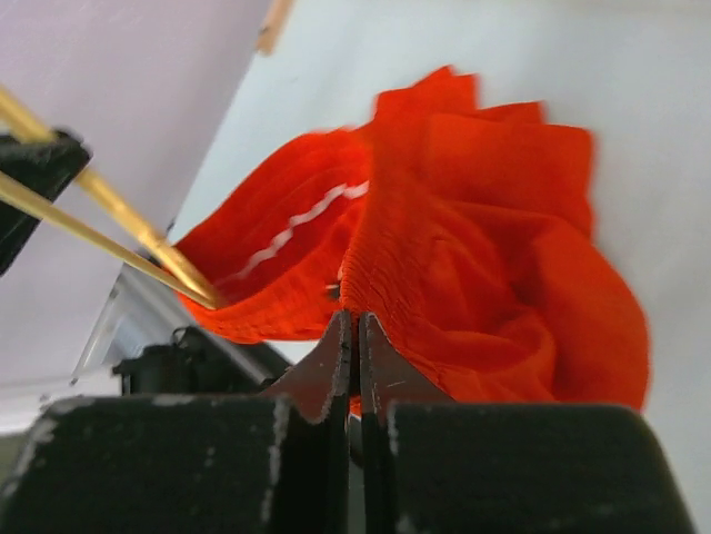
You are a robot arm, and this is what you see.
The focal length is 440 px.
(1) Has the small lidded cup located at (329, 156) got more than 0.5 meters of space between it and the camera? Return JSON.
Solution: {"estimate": null}
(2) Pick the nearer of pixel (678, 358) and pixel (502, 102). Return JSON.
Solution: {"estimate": "pixel (678, 358)"}
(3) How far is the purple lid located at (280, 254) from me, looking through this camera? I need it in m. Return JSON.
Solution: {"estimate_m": null}
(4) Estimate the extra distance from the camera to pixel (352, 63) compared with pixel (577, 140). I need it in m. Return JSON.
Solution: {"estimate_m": 0.17}
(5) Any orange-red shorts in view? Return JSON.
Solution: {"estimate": true}
